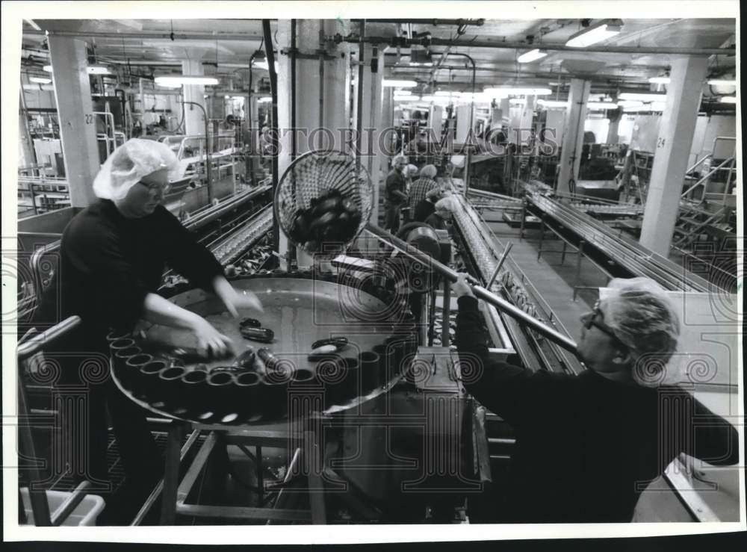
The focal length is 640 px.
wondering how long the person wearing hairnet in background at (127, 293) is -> approximately 4.5 ft
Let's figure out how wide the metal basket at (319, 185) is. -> approximately 1.2 ft
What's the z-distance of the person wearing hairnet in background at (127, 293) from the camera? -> approximately 7.4 ft
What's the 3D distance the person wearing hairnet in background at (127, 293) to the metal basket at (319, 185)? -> approximately 2.6 ft
